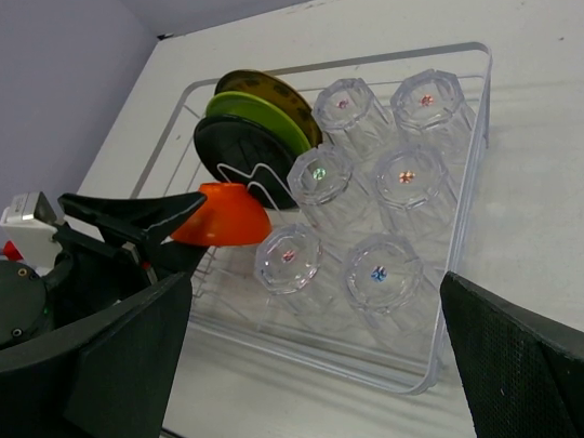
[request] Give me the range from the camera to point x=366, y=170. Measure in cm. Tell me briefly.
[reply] Looking through the camera, point x=366, y=170 is about 41.6cm away.
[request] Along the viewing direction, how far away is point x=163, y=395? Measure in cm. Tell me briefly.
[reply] Measured from the camera, point x=163, y=395 is 12.4cm away.
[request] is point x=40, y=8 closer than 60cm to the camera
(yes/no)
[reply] No
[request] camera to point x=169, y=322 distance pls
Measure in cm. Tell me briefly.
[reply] The camera sees point x=169, y=322 at a depth of 12.8cm.
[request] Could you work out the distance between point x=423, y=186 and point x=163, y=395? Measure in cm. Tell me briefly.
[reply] Taking depth into account, point x=423, y=186 and point x=163, y=395 are 26.0cm apart.
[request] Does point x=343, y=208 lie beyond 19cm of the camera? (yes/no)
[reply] Yes
